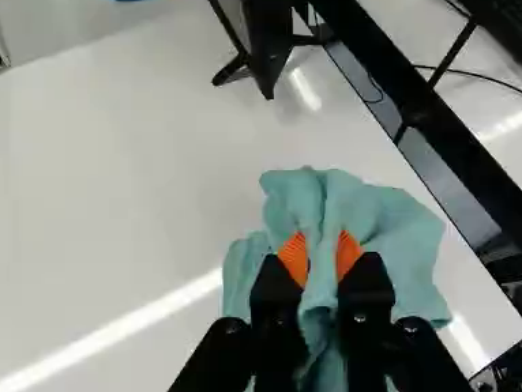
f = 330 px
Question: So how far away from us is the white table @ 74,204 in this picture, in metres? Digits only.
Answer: 0.395

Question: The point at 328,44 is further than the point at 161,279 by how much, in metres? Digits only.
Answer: 0.109

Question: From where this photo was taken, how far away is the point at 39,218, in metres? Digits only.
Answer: 0.395

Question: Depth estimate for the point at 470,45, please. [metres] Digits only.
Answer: 0.398

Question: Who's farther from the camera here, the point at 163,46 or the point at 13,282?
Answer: point at 163,46

